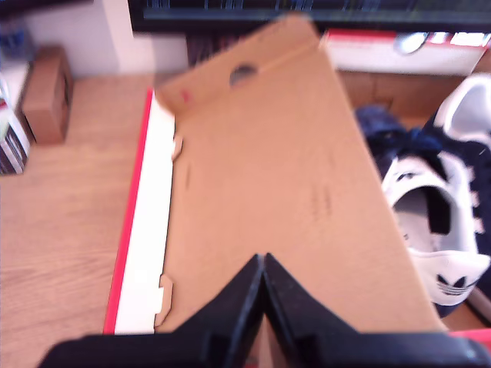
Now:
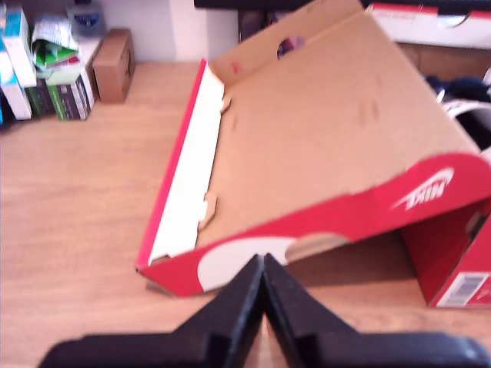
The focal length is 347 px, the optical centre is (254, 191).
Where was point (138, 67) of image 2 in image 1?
[76, 87]
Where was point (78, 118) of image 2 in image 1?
[14, 173]
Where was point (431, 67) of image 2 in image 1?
[387, 91]
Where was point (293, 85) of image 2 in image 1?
[247, 137]
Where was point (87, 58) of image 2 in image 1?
[15, 96]
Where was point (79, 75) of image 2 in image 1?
[9, 127]
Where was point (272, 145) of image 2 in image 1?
[227, 223]
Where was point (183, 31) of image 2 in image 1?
[124, 43]
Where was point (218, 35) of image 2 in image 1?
[164, 45]
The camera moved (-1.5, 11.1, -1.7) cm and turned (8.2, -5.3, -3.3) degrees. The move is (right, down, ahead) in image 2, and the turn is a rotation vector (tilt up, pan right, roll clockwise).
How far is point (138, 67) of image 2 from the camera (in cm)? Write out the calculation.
In image 1: (76, 87)
Lens distortion: small
Without the rotation = (76, 87) rotated by (-8.2, 5.3, 3.3) degrees = (124, 134)
Disparity in y = 134 - 67 = 67 px
Pixels from centre = 134 - 191 = -57 px
Depth = (focal length × move down - pixels from centre × move ahead) / disparity = (347 × 11.1 - (-57) × (-1.7)) / 67 = (3851.7 - 96.9) / 67 = 3754.8 / 67 = 56.0 cm
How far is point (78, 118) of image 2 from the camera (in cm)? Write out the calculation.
In image 1: (14, 173)
Lens distortion: small
Without the rotation = (14, 173) rotated by (-8.2, 5.3, 3.3) degrees = (59, 210)
Disparity in y = 210 - 118 = 92 px
Pixels from centre = 210 - 191 = 19 px
Depth = (focal length × move down - pixels from centre × move ahead) / disparity = (347 × 11.1 - 19 × (-1.7)) / 92 = (3851.7 - (-32.3)) / 92 = 3884 / 92 = 42.2 cm
